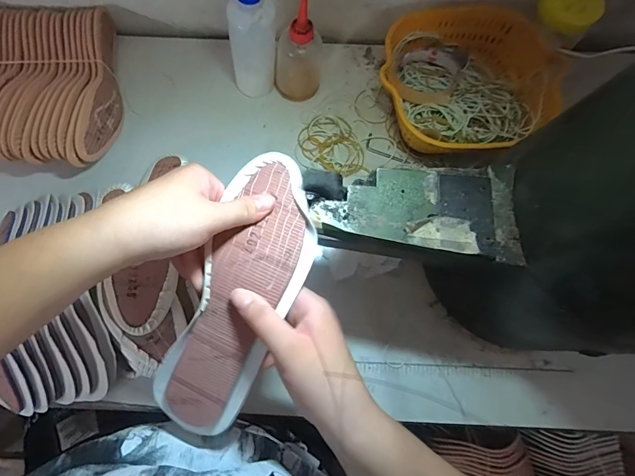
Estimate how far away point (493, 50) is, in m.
0.480
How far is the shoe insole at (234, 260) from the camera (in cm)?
32.1
